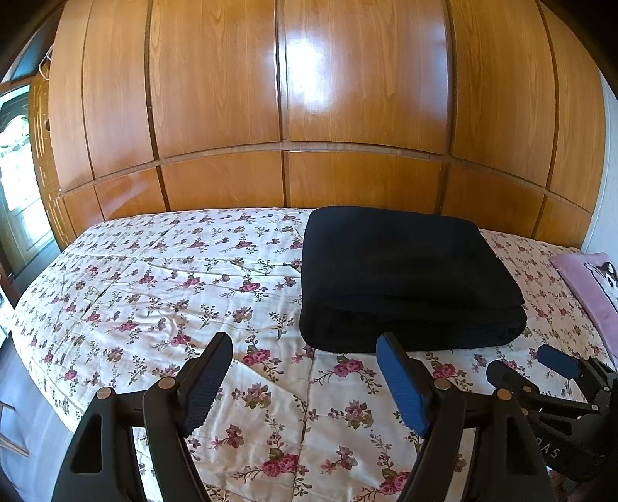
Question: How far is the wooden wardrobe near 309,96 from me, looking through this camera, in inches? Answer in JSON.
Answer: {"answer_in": 16.5}

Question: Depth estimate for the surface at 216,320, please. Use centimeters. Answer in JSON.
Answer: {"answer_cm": 27.8}

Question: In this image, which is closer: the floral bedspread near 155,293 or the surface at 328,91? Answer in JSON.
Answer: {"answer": "floral bedspread near 155,293"}

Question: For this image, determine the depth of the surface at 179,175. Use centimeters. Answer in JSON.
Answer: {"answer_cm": 57.6}

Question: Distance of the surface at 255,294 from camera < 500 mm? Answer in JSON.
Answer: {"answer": true}

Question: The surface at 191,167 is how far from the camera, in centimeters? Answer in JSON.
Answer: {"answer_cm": 55.8}

